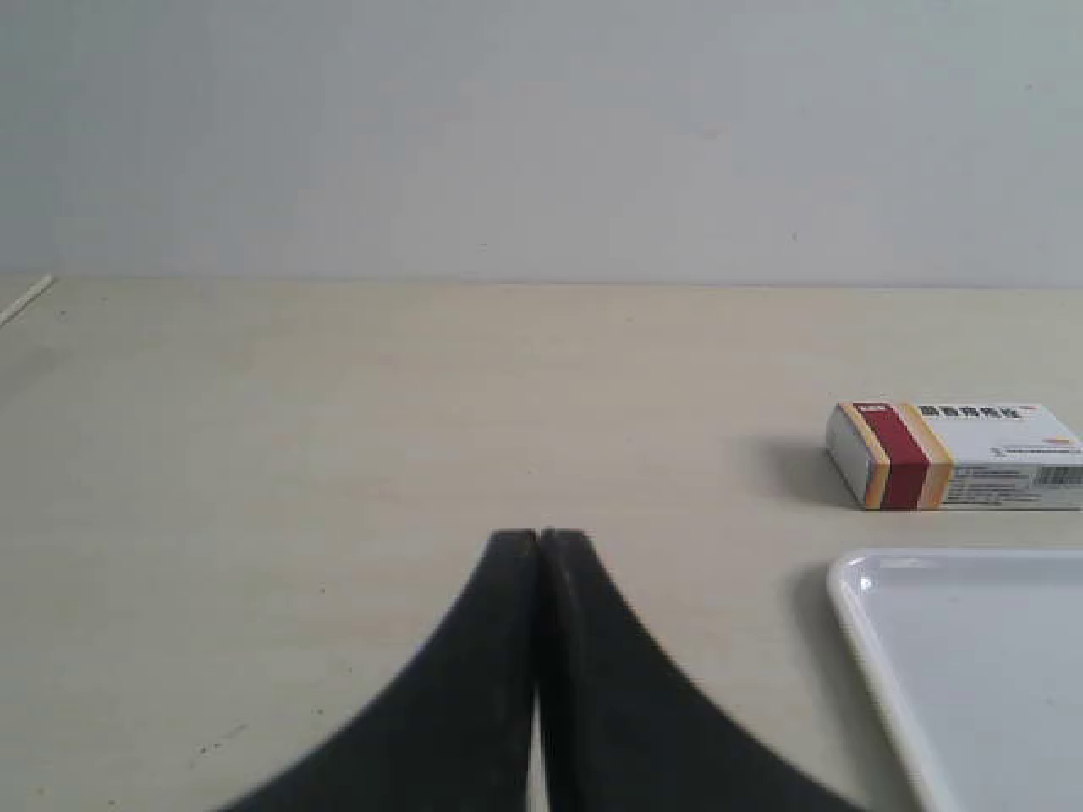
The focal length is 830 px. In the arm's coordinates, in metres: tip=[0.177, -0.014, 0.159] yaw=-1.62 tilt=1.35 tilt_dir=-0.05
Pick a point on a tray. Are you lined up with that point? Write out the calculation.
Tray: at (863, 601)
Where the gripper would land if lowered vertically: below the picture
Offset right in the picture ≈ 0.146 m
Offset up in the picture ≈ 0.178 m
Picture right, in the arm's axes = (cos(yaw), sin(yaw)) = (cos(-1.62), sin(-1.62)) = (-0.049, -0.999)
Picture up, in the arm's axes = (-sin(yaw), cos(yaw)) = (0.999, -0.049)
Move = offset right × picture right + offset up × picture up = 0.146 × (-0.049, -0.999) + 0.178 × (0.999, -0.049) = (0.171, -0.155) m
Target = tip + move = (0.177, -0.014) + (0.171, -0.155) = (0.348, -0.169) m
Length of the move = √(0.171² + (-0.155)²) = 0.231 m
Lined up (within 0.02 m)? 0.231 ≥ 0.02, so no
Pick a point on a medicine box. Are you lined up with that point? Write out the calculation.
Medicine box: at (956, 455)
Where the gripper would land if lowered vertically: below the picture
Offset right in the picture ≈ 0.213 m
Offset up in the picture ≈ 0.254 m
Picture right, in the arm's axes = (cos(yaw), sin(yaw)) = (cos(-1.62), sin(-1.62)) = (-0.049, -0.999)
Picture up, in the arm's axes = (-sin(yaw), cos(yaw)) = (0.999, -0.049)
Move = offset right × picture right + offset up × picture up = 0.213 × (-0.049, -0.999) + 0.254 × (0.999, -0.049) = (0.243, -0.225) m
Target = tip + move = (0.177, -0.014) + (0.243, -0.225) = (0.420, -0.239) m
Length of the move = √(0.243² + (-0.225)²) = 0.331 m
Lined up (within 0.02 m)? 0.331 ≥ 0.02, so no
